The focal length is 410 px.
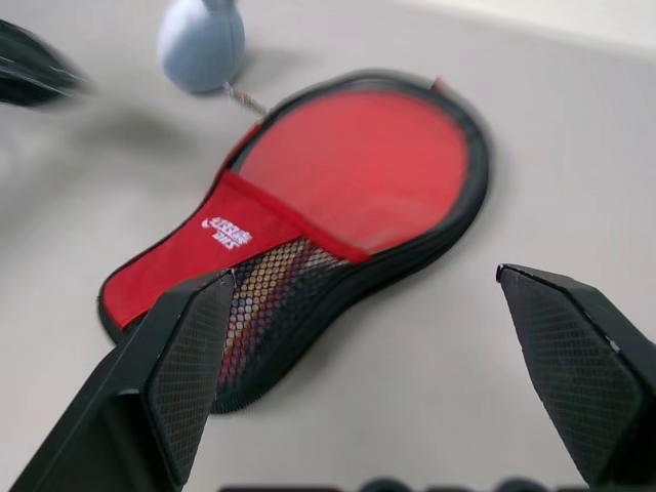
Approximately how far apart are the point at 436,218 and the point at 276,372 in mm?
128

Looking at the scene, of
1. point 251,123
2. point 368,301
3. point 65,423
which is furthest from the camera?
point 251,123

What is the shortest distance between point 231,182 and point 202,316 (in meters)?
0.196

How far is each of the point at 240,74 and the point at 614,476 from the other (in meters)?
0.360

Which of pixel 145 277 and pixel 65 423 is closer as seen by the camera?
pixel 65 423

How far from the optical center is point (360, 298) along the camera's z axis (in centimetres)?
22.6

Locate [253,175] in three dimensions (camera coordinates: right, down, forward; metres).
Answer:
(-0.048, -0.048, 0.279)

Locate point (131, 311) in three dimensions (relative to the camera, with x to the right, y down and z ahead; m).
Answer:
(-0.106, 0.036, 0.223)

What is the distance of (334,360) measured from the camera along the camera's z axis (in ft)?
0.680

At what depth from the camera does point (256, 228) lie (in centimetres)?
24.3

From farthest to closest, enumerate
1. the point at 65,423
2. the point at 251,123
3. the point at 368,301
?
1. the point at 251,123
2. the point at 368,301
3. the point at 65,423

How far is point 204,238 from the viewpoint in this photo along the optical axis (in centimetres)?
24.4

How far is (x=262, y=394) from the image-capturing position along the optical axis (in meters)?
0.199

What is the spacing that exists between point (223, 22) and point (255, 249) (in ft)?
0.633

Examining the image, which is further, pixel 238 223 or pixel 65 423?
pixel 238 223

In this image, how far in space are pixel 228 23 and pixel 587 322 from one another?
328 mm

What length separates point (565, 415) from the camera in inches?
2.97

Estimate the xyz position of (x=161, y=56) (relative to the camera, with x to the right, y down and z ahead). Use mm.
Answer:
(-127, -149, 314)

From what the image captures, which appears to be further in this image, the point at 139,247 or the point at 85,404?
the point at 139,247

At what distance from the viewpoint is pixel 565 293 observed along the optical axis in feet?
0.248

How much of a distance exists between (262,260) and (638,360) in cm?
18.8

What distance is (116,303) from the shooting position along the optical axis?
8.95 inches

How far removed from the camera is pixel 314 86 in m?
0.327
